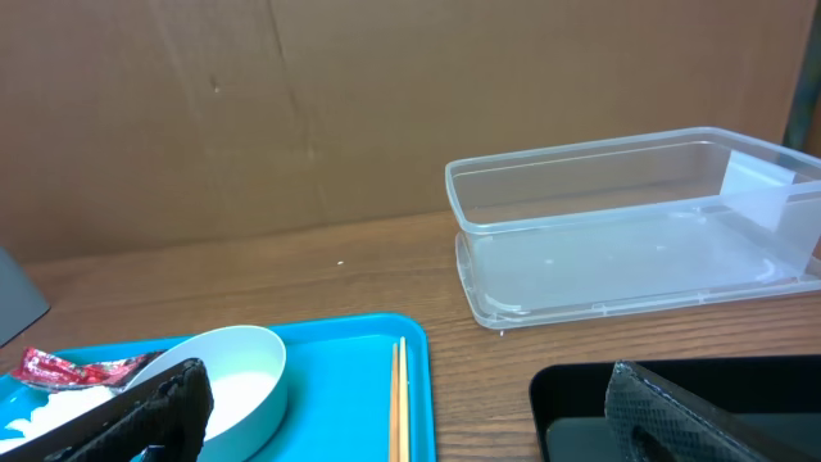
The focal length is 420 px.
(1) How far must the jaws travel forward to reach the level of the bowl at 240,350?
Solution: 0.208 m
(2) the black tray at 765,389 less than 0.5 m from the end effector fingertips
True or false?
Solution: true
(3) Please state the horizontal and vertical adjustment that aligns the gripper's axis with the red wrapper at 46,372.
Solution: left by 0.322 m / down by 0.198 m
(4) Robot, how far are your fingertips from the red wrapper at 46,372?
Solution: 0.431 m
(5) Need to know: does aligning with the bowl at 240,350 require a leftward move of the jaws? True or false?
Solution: true
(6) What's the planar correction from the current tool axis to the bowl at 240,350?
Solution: left by 0.144 m / down by 0.172 m
